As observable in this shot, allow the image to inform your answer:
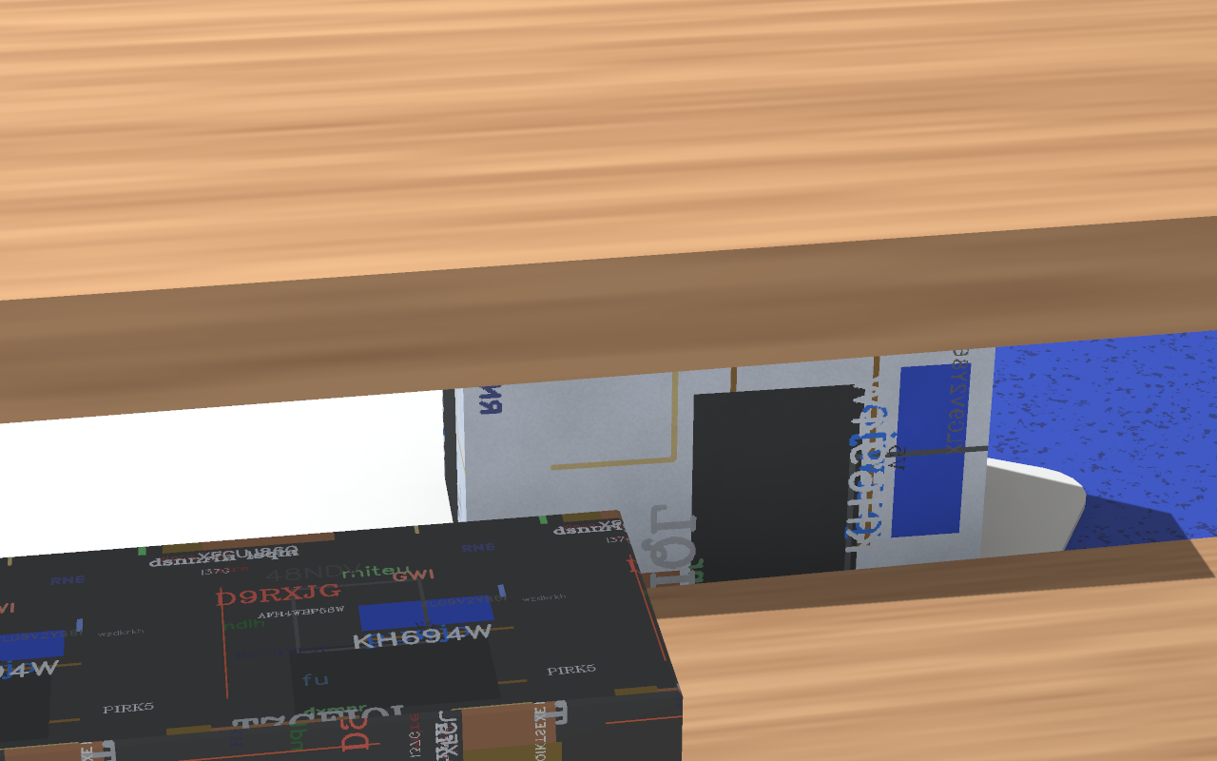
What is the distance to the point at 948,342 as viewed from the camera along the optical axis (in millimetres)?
323

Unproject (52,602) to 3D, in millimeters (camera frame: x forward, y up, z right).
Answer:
(474, -40, -100)

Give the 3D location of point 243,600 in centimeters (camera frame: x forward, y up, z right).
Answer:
(47.5, -4.0, -6.6)

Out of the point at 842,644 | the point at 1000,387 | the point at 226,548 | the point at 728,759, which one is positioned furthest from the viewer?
the point at 1000,387

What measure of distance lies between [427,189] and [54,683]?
16.0cm

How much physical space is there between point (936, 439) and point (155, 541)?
0.652 feet

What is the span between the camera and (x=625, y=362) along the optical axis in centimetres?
31.7

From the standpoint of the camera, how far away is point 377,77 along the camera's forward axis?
36.6 centimetres

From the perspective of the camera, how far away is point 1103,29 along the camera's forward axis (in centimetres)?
38.5

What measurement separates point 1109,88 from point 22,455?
0.418 metres

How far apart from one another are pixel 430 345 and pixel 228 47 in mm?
86

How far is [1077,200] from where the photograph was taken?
32.6cm

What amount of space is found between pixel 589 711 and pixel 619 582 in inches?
1.55

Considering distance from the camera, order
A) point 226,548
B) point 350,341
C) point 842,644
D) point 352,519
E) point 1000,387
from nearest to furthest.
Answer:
point 350,341 < point 226,548 < point 842,644 < point 352,519 < point 1000,387

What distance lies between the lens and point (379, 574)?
48.3 centimetres

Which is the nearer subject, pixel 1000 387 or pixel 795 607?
pixel 795 607

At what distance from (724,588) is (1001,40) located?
257 mm

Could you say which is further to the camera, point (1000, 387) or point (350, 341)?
point (1000, 387)

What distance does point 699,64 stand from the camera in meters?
0.371

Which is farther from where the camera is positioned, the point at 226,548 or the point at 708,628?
the point at 708,628

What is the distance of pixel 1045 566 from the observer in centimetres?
62.5

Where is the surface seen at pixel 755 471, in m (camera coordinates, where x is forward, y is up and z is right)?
(0.632, -0.022, 0.035)

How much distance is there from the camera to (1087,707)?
57.1 centimetres
